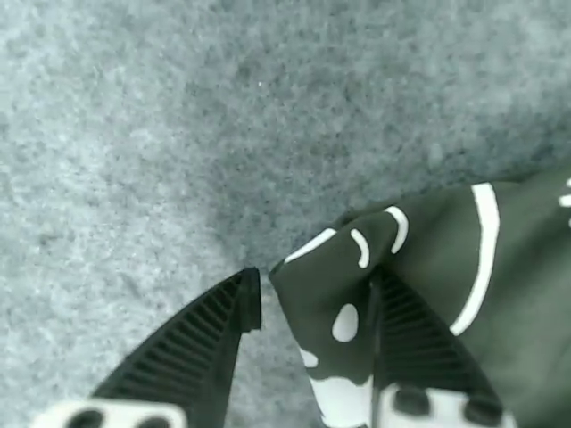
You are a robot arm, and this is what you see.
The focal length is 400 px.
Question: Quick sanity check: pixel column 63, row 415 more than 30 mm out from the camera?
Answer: yes

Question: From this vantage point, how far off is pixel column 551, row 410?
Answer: 125 mm

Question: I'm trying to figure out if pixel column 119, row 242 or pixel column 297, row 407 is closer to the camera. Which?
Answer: pixel column 119, row 242

